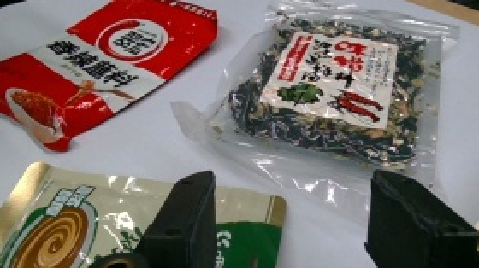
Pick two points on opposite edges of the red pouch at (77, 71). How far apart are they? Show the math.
Actual size ≈ 21.4 cm
Edges: (2, 113), (199, 6)
Size in pixels = √((199 − 2)² + (113 − 6)²) = 224 px
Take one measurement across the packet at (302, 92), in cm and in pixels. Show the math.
Actual size ≈ 18.1 cm
Edges: (225, 71), (436, 131)
Size in pixels = √((436 − 225)² + (131 − 71)²) = 219 px
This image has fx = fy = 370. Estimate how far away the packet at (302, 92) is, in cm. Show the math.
Distance from the camera = focal length × actual size / size in pixels = 370 × 18.1 / 219 = 30.6 cm
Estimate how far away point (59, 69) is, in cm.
33.9
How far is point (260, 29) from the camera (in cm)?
39.8
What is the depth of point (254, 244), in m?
0.221
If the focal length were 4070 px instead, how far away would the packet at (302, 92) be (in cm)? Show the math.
Distance from the camera = focal length × actual size / size in pixels = 4070 × 18.1 / 219 = 336.4 cm
